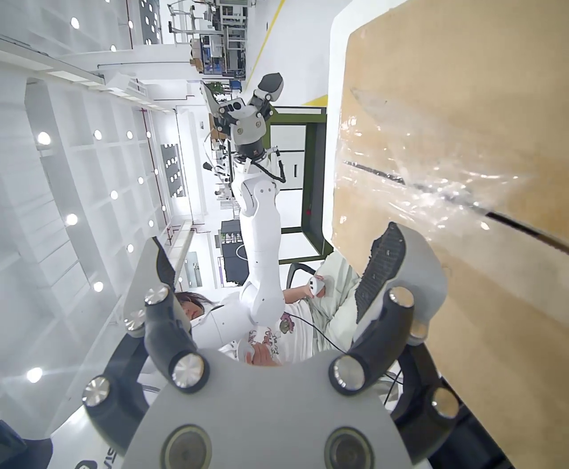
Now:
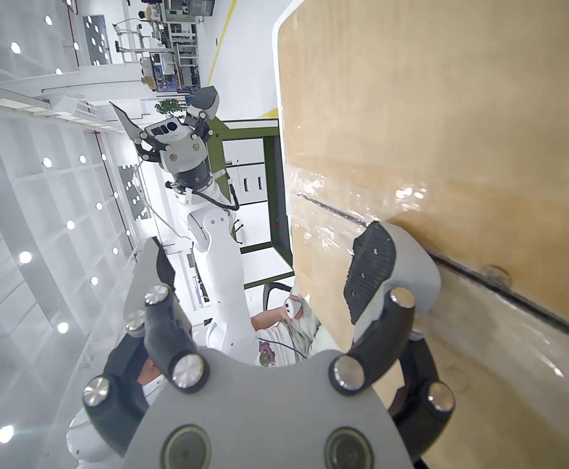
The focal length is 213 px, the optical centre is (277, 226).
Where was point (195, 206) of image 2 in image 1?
[250, 175]
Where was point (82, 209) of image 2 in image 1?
[125, 182]
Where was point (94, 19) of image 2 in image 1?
out of view
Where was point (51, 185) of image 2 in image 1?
[100, 156]
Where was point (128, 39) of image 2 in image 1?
[180, 20]
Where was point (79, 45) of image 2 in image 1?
[134, 24]
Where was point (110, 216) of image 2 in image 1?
[150, 190]
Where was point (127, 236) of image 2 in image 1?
[162, 211]
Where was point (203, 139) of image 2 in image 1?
[265, 118]
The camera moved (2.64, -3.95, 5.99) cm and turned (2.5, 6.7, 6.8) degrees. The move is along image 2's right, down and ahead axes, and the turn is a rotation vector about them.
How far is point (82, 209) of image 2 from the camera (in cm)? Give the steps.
In image 1: (125, 182)
Lens distortion: too large to triangulate
Depth by eye: about 522.7 cm
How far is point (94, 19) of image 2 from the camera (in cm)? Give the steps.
In image 1: out of view, so can't triangulate
Depth by eye: about 423.2 cm
